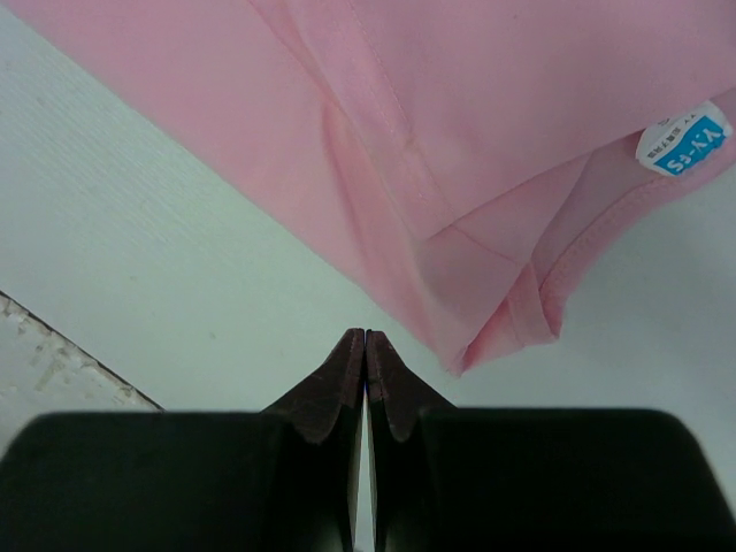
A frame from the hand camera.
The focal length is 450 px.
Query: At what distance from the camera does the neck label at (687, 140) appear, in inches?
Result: I'd say 6.1 in.
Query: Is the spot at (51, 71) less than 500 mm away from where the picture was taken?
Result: Yes
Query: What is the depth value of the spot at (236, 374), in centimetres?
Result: Around 27.5 cm.
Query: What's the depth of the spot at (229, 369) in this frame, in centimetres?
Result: Looks like 27.5 cm.
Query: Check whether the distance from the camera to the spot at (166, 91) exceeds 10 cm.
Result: Yes
